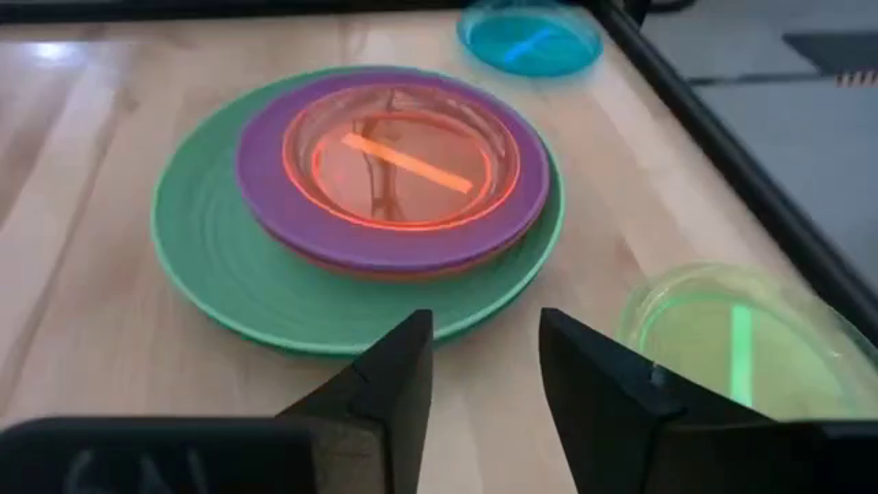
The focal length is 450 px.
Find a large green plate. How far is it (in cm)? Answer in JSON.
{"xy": [220, 261], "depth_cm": 26.1}
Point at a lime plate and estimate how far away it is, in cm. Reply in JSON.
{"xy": [736, 336], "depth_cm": 27.4}
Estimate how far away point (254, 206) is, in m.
0.239
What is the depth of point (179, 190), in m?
0.274
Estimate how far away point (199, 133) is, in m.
0.297
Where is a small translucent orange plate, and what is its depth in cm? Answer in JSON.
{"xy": [398, 157], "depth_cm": 30.3}
